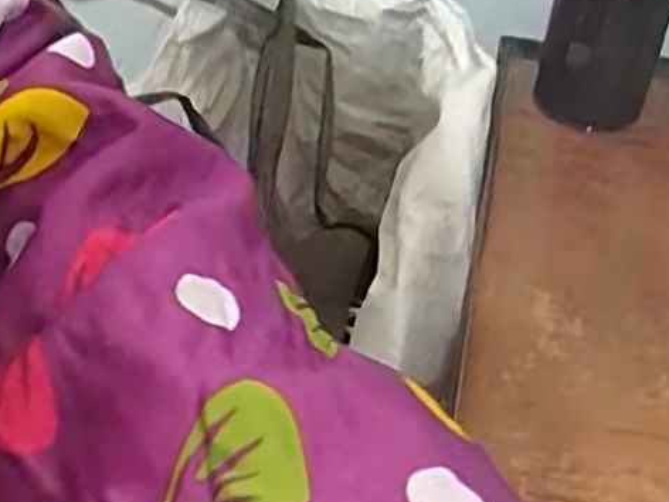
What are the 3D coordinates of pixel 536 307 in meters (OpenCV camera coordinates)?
(0.094, 0.026, 0.422)

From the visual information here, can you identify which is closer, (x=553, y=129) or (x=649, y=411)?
(x=649, y=411)

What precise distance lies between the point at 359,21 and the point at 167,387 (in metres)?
0.402

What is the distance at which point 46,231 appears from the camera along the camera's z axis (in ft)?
0.734

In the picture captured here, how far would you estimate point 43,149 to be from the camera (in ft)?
0.789

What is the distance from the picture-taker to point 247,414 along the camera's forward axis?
0.595ft

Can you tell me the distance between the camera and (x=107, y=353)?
0.639ft

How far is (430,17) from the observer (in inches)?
21.33

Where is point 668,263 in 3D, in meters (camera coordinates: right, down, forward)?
(0.165, 0.006, 0.452)

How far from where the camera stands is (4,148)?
23.7 centimetres

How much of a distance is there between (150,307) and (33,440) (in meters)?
0.040

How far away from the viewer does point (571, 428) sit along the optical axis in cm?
36.4

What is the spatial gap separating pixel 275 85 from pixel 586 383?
0.962ft

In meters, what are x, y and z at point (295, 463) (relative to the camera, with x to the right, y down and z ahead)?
(-0.008, 0.041, 0.174)

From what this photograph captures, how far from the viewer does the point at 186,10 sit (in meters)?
0.568

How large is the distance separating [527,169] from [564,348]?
0.159 meters

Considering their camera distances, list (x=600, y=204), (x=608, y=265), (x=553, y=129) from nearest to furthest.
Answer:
(x=608, y=265) < (x=600, y=204) < (x=553, y=129)

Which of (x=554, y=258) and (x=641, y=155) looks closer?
(x=554, y=258)

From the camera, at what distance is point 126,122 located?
0.241 metres

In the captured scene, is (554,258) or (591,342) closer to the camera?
(591,342)

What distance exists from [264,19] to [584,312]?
272 millimetres

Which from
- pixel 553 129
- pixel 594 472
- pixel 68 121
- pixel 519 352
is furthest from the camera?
pixel 553 129

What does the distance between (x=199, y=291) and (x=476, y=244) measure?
286 mm
